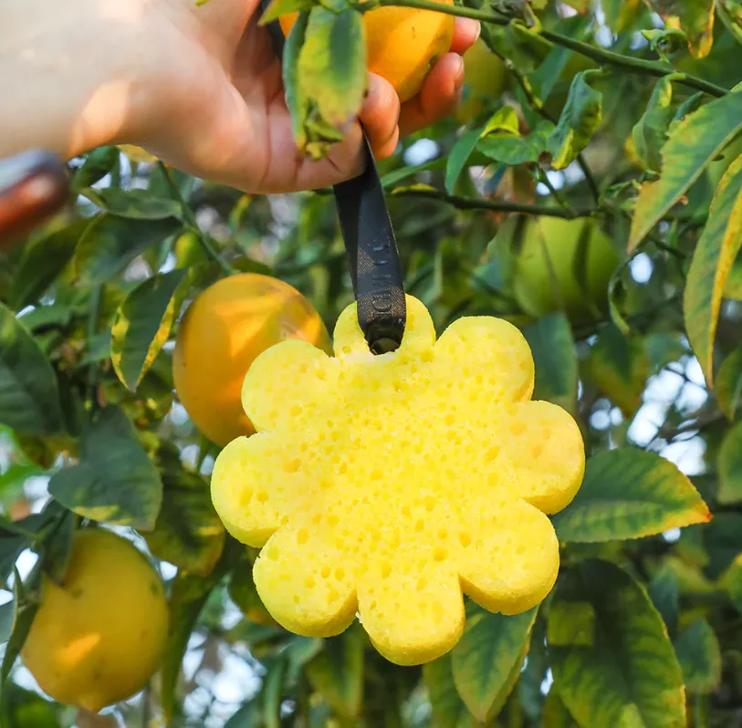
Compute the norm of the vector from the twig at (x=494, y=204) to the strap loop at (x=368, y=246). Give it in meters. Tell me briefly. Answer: About 0.227 m apart.
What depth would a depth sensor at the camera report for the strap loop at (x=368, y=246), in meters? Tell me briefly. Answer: Close to 0.479 m.
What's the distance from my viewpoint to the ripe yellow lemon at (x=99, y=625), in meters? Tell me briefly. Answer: Looks like 0.682 m.
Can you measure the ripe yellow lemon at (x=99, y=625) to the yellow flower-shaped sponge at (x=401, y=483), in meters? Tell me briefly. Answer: Best guess: 0.261 m.
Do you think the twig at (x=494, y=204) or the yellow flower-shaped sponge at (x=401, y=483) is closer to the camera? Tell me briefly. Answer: The yellow flower-shaped sponge is nearer.
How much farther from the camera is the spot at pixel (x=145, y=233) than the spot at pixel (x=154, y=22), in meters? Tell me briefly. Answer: 0.163 m farther.
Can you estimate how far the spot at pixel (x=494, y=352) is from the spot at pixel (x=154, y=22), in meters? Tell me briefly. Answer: Best guess: 0.158 m.
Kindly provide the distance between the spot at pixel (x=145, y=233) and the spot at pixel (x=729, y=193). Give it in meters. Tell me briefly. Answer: approx 0.283 m
